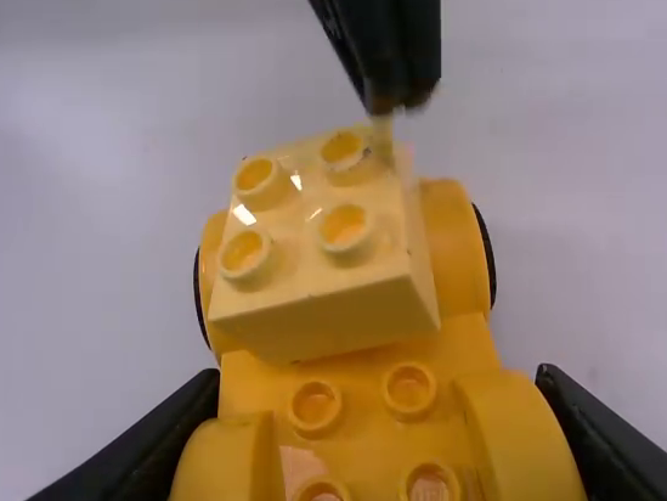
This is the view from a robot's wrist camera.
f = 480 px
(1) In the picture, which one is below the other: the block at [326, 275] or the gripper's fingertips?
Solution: the gripper's fingertips
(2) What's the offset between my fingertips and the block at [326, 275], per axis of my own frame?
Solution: 0.8 centimetres left / 3.4 centimetres up / 0.9 centimetres back
